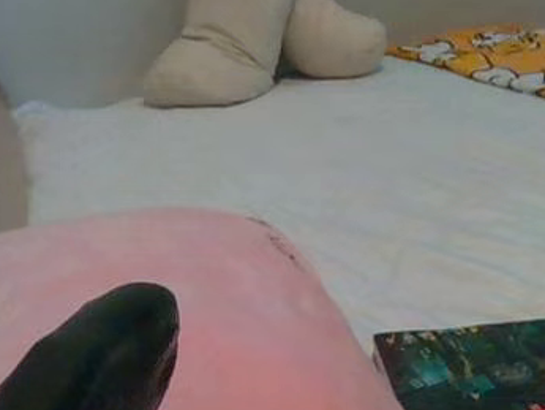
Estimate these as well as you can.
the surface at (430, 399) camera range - 404mm.
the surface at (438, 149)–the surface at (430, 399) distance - 508mm.
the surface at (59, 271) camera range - 354mm.
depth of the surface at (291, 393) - 260mm.
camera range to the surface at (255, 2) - 1171mm.
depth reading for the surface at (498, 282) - 545mm.
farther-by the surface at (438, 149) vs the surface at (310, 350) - 559mm.
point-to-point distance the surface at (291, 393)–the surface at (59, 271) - 160mm.
